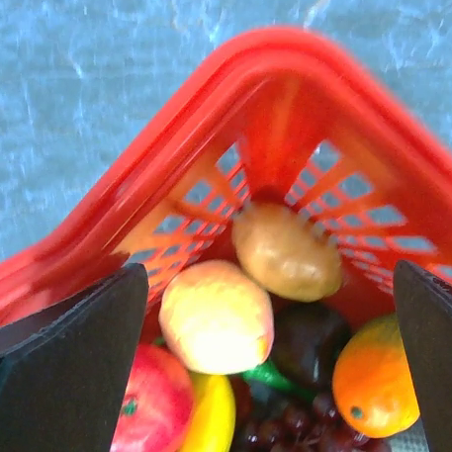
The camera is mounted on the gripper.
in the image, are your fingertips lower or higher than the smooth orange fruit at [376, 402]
In the image, the fingertips appear higher than the smooth orange fruit at [376, 402].

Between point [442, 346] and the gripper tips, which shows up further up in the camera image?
The gripper tips are further up in the camera image.

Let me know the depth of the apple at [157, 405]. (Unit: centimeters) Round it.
Roughly 24cm from the viewpoint.

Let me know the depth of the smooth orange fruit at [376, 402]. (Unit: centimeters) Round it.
Roughly 25cm from the viewpoint.

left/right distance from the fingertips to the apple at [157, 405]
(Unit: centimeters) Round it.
It comes to 6cm left.

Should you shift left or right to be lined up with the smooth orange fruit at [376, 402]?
Pretty sure it's right.

